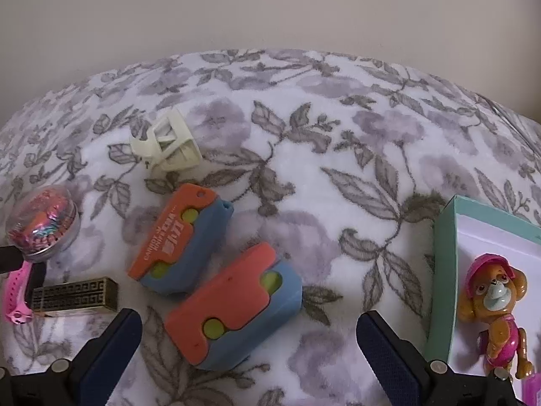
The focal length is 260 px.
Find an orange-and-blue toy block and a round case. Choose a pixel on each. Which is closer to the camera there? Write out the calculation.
Orange-and-blue toy block: at (234, 313), depth ≈ 12.1 cm
Round case: at (42, 224), depth ≈ 14.9 cm
Comparison: 12.1 < 14.9
Closer to the camera: orange-and-blue toy block
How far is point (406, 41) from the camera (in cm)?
22.5
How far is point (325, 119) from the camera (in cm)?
20.2
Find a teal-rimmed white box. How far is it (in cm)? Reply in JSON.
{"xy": [443, 275], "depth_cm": 11.3}
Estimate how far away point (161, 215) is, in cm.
15.4
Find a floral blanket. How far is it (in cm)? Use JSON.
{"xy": [327, 140], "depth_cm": 19.0}
